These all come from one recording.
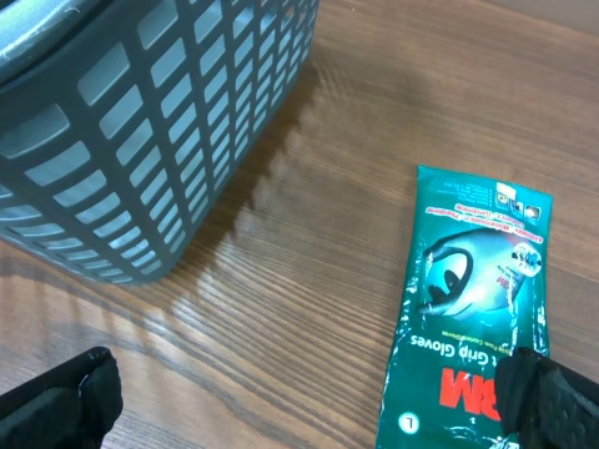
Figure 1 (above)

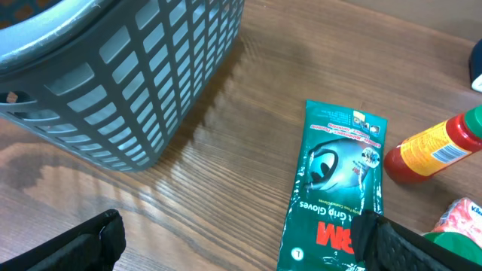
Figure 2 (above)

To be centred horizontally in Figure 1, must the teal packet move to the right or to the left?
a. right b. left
b
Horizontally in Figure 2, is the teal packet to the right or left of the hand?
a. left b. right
b
